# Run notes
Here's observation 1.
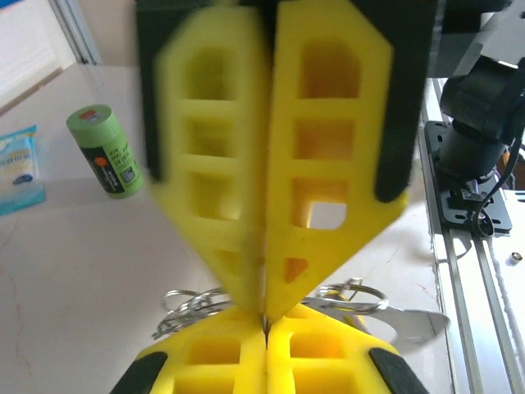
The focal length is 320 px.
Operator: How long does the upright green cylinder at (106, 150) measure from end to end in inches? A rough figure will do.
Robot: roughly 5 in
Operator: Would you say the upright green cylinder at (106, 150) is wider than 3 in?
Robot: no
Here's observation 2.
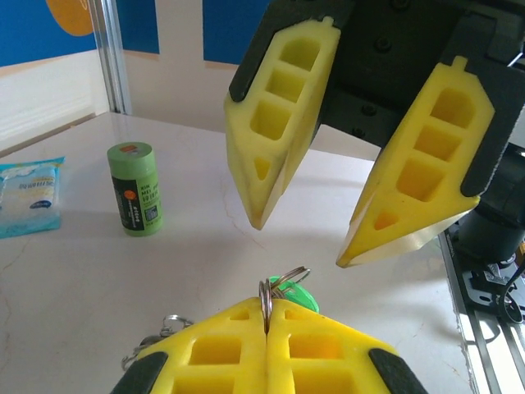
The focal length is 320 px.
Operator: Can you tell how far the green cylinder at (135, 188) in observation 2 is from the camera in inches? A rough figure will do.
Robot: roughly 14 in
